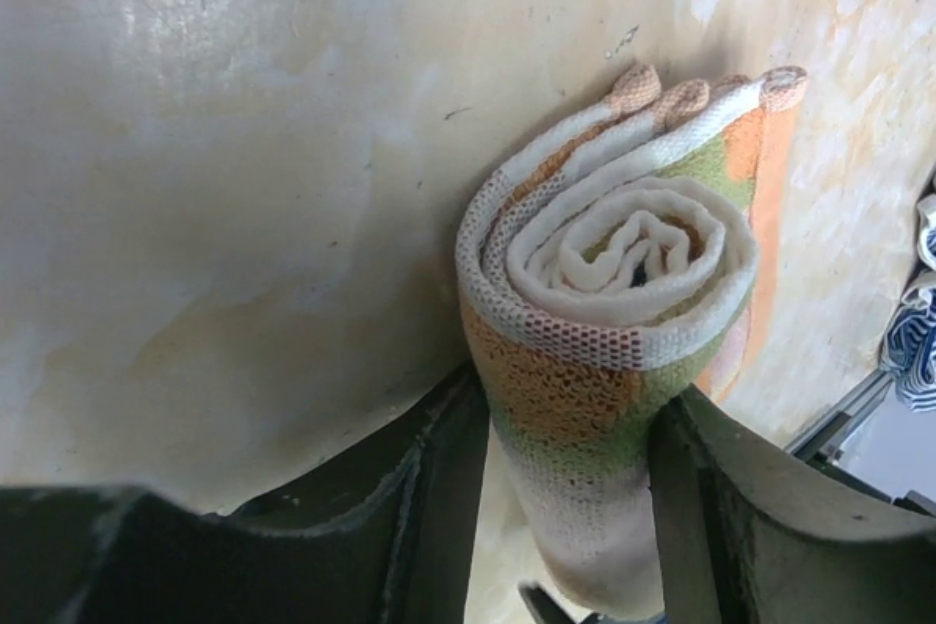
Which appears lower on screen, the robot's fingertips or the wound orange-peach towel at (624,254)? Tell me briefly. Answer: The robot's fingertips are lower in the image.
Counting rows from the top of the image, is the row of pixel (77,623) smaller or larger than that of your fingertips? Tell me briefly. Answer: The row number is larger for pixel (77,623).
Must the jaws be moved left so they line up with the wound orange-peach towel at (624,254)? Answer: Nope.
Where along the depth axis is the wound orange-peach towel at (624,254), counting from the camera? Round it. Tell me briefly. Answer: About 13 cm.
